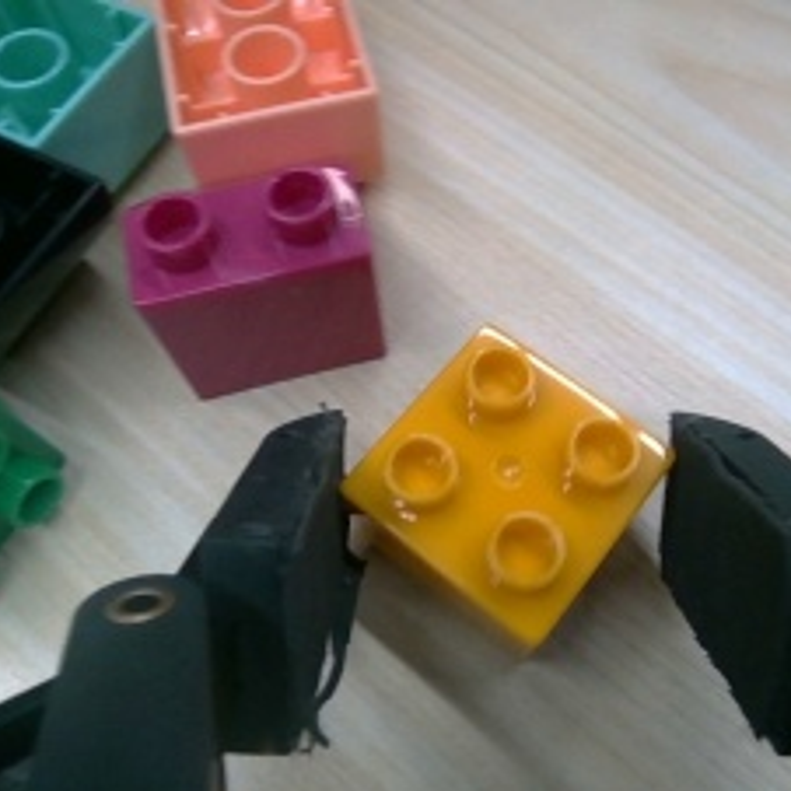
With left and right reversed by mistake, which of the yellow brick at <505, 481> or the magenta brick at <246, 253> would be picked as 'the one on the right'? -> the magenta brick
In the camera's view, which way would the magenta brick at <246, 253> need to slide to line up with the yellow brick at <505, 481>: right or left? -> right
